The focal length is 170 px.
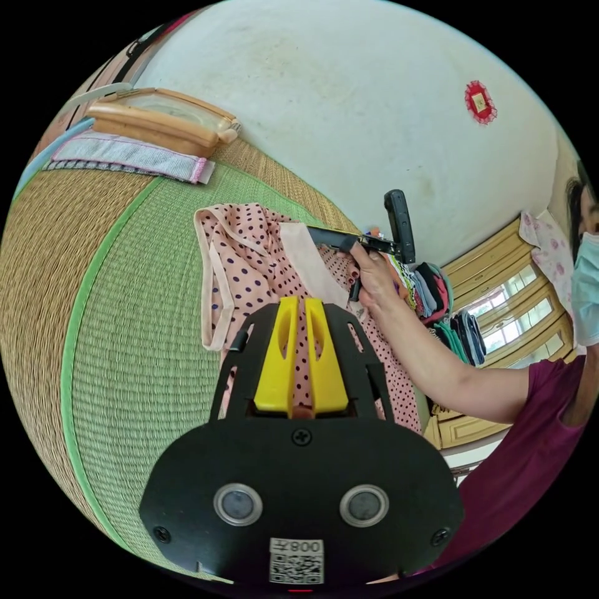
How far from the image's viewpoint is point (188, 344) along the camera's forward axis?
171 millimetres

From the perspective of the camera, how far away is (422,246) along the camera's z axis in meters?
1.374

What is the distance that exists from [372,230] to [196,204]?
115.3cm

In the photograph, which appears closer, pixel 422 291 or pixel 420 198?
pixel 420 198

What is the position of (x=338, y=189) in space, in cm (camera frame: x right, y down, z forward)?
(20.1, -62.7, 82.2)

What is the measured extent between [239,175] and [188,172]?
19.6 cm

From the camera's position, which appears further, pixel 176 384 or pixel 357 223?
pixel 357 223

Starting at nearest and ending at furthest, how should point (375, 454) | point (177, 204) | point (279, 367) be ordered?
point (375, 454), point (279, 367), point (177, 204)

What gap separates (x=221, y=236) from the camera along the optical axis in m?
0.233

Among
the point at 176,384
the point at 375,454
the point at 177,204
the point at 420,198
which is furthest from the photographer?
the point at 420,198

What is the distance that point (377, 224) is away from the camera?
3.569 ft

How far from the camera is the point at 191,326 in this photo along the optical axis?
0.597 feet

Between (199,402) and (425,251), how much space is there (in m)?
1.969

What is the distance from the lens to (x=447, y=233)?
4.017 ft

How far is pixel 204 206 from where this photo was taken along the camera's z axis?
0.878 ft

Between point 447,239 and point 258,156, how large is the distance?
1805 millimetres

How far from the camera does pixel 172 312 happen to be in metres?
0.170

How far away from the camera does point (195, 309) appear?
0.194m

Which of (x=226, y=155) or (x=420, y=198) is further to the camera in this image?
(x=420, y=198)

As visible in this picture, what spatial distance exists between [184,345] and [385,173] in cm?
112.9

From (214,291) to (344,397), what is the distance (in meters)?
0.198

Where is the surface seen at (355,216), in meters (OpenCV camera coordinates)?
(0.348, -0.563, 1.012)

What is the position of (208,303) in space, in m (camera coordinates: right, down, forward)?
(-0.115, -0.002, 0.198)
